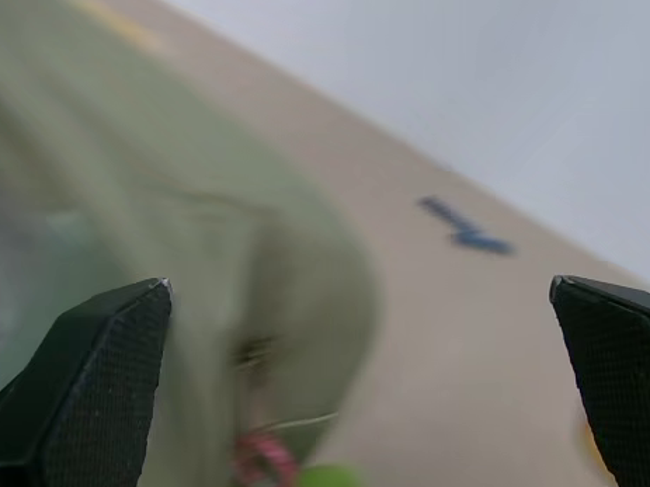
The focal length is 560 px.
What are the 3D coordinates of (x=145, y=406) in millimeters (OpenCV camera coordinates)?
(-29, 27, 90)

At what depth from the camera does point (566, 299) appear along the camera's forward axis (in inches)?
3.88

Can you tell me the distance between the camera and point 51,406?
0.06 metres

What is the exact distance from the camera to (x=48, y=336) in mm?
72

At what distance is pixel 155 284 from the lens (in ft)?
0.31

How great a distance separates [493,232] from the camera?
542 mm

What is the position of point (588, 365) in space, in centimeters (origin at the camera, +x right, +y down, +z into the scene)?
(4.3, 2.0, 9.1)

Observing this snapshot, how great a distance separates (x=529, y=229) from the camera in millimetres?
585

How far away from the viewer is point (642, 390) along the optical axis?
76mm

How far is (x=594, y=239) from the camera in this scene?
0.60 meters

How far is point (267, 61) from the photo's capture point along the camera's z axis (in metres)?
0.73
